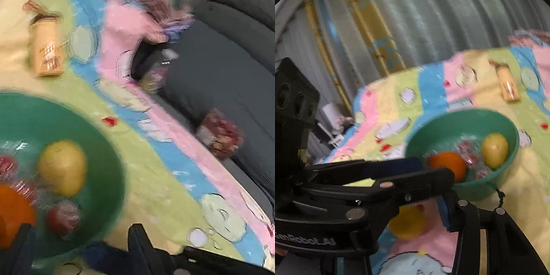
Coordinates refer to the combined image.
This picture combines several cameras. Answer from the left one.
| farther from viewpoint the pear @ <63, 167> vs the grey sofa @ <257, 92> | grey sofa |
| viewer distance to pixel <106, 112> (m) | 0.473 |
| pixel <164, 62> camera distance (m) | 0.723 |
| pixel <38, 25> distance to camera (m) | 0.431 |
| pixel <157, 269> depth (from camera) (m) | 0.079 |
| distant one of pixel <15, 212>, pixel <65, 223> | pixel <65, 223> |
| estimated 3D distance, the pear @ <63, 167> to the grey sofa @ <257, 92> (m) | 0.712 |
